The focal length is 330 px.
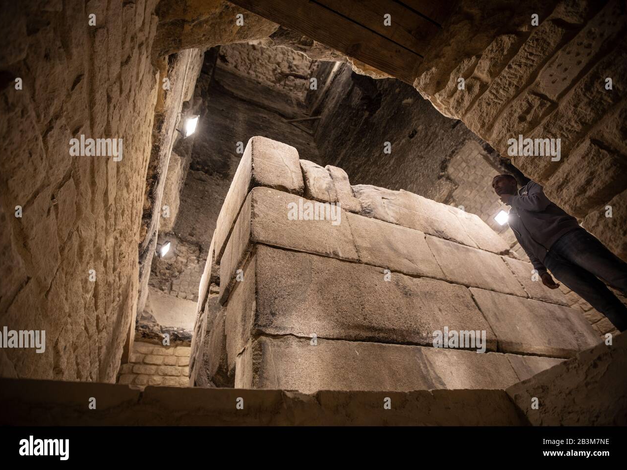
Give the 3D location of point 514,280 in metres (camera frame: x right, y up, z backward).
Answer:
(2.30, -0.52, -3.74)

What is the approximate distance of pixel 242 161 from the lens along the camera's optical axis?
11.1 ft

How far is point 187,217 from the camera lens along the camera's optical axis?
9212mm

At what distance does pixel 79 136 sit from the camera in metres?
1.25

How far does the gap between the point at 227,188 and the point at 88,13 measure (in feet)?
30.7

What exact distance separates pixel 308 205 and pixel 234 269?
88cm

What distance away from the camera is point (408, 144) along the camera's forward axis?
9470mm

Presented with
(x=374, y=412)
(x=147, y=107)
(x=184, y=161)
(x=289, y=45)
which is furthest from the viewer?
(x=184, y=161)

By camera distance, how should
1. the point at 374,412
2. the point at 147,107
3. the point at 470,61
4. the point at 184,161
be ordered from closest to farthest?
the point at 374,412
the point at 470,61
the point at 147,107
the point at 184,161

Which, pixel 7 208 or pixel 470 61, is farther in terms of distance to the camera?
pixel 470 61

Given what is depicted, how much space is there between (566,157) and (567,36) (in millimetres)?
578

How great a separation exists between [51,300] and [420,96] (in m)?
9.82

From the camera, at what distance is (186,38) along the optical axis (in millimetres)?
2576

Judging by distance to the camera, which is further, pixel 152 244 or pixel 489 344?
pixel 152 244

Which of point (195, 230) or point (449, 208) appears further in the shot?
point (195, 230)

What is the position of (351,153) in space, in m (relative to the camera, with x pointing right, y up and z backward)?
(1.39, 2.97, -11.83)

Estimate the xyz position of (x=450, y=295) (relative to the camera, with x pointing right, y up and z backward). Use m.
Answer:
(1.25, -0.55, -2.99)

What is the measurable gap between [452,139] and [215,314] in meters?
7.12

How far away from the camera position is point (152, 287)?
294 inches

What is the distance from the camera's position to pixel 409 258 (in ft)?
10.2

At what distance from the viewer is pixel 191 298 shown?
25.4 feet

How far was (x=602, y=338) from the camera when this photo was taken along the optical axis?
3.58m

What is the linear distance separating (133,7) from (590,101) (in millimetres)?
2231
